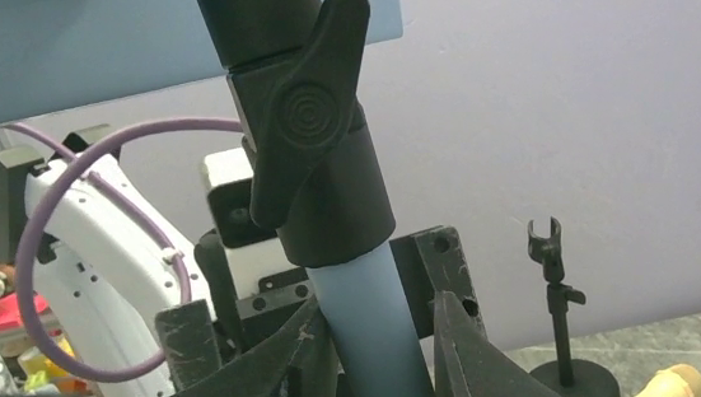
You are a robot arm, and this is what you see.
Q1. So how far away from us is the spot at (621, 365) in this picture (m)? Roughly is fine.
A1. About 0.64m.

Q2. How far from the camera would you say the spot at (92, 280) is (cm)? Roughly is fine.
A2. Somewhere near 46cm.

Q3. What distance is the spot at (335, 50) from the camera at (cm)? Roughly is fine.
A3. About 10cm.

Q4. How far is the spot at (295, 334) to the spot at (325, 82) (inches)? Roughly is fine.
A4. Roughly 2in in a straight line.

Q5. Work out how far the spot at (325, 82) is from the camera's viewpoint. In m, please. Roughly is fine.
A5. Maybe 0.10m.

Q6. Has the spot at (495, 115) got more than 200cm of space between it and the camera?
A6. no

